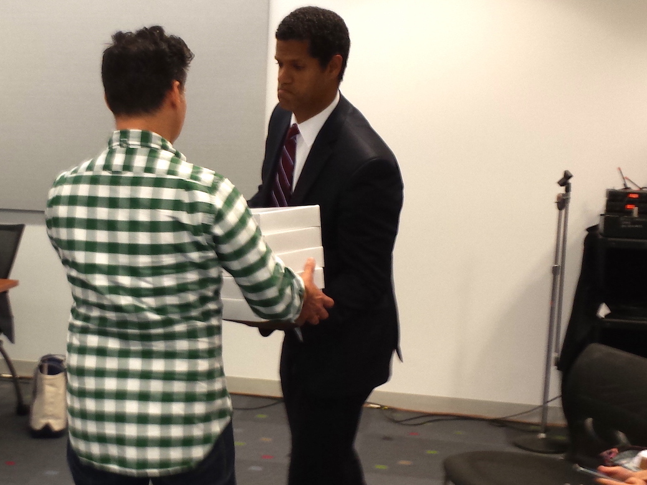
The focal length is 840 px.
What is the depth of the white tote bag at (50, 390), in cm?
379.7
